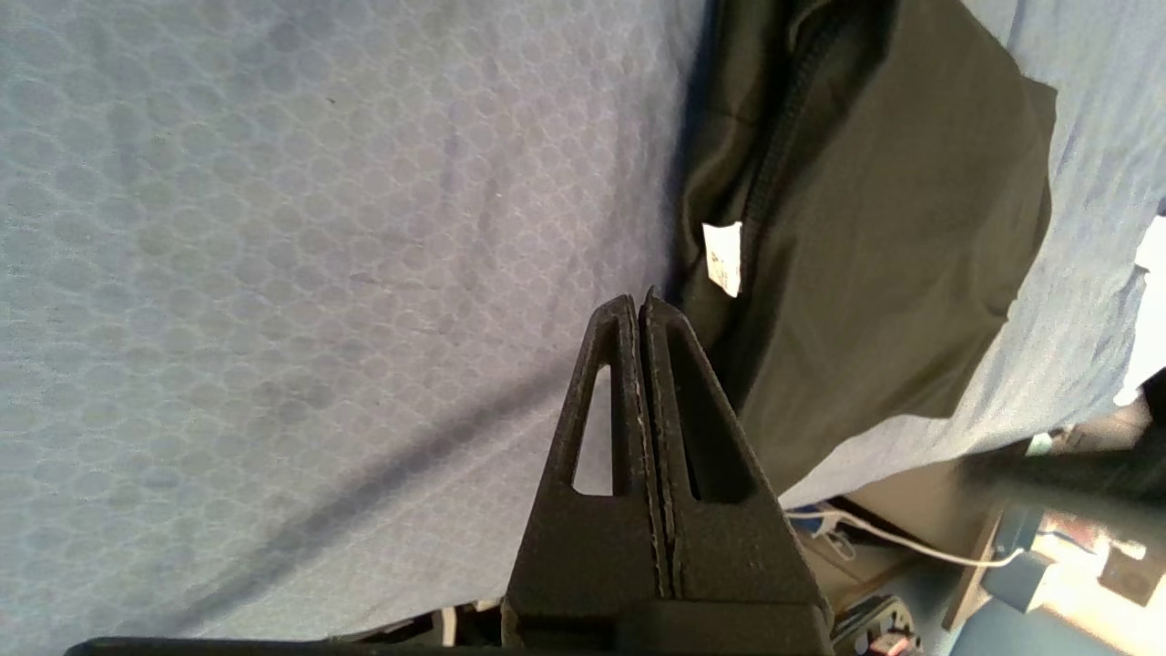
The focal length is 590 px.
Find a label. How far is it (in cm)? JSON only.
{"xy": [722, 258], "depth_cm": 21.3}
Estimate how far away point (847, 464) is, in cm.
42.2
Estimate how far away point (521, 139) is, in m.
0.177
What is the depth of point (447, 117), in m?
0.163
